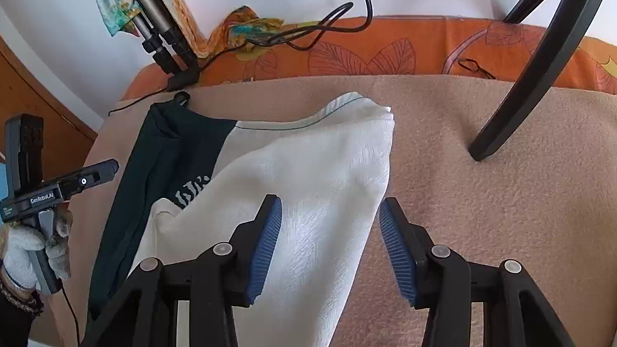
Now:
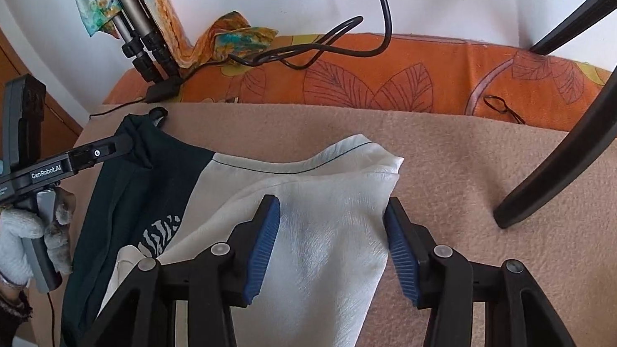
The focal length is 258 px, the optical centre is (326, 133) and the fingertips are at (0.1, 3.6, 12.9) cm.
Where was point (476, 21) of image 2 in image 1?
[453, 0]
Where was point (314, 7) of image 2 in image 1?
out of view
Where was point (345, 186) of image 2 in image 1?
[344, 132]
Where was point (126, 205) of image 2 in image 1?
[159, 173]
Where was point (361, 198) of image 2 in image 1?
[357, 140]
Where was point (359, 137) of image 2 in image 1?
[354, 94]
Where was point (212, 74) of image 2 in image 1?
[228, 61]
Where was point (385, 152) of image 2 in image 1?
[375, 104]
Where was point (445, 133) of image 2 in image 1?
[424, 89]
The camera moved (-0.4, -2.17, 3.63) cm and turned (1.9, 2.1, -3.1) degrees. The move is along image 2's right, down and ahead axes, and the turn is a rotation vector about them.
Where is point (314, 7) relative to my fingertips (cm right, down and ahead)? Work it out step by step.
Same point in image 1: out of view, so can't triangulate
Depth by eye: about 20.8 cm
Right of the camera: about -1.1 cm
Down from the camera: about -11.2 cm
From the fingertips = (right, down, depth) - fingertips = (-1.1, -11.2, 20.8) - (0.1, 3.6, 12.9) = (-1.2, -14.8, 7.9) cm
Between the fingers? no
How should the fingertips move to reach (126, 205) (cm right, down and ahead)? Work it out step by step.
Same point in image 1: (159, 173)
Lens distortion: too large to triangulate
Depth by eye: about 14.5 cm
Right of the camera: about -15.1 cm
Down from the camera: about 5.5 cm
From the fingertips = (right, down, depth) - fingertips = (-15.1, 5.5, 14.5) - (0.1, 3.6, 12.9) = (-15.2, 1.9, 1.6) cm
Between the fingers? no
